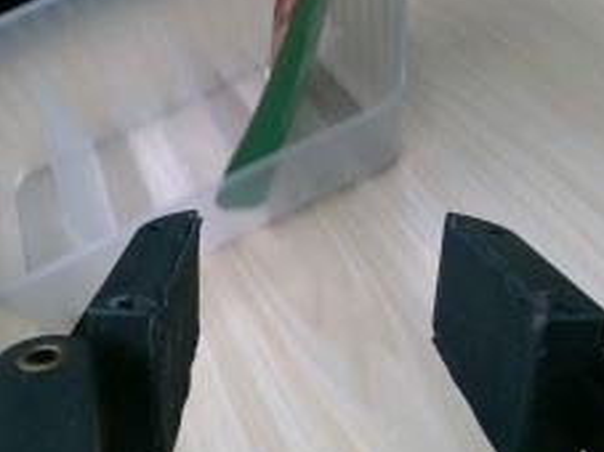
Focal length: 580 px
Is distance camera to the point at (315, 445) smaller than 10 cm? no
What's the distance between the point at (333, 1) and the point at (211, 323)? It's about 19.1 cm.
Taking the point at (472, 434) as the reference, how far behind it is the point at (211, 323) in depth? Looks like 5.1 cm.
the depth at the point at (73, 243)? I'd estimate 31.2 cm.
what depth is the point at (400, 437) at About 22.6 cm from the camera.
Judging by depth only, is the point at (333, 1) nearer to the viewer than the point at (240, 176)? no
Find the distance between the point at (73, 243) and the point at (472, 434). Just about 22.1 cm.
